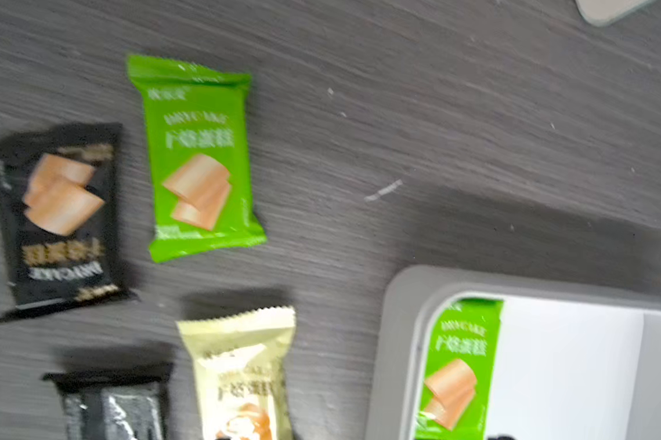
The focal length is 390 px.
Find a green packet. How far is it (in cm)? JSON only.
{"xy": [192, 96], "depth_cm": 17.7}
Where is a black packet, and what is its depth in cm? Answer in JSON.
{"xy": [57, 166], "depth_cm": 16.7}
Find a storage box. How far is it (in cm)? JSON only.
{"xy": [614, 374], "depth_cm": 25.7}
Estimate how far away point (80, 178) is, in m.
0.170
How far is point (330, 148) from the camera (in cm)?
20.7
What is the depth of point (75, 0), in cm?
17.6
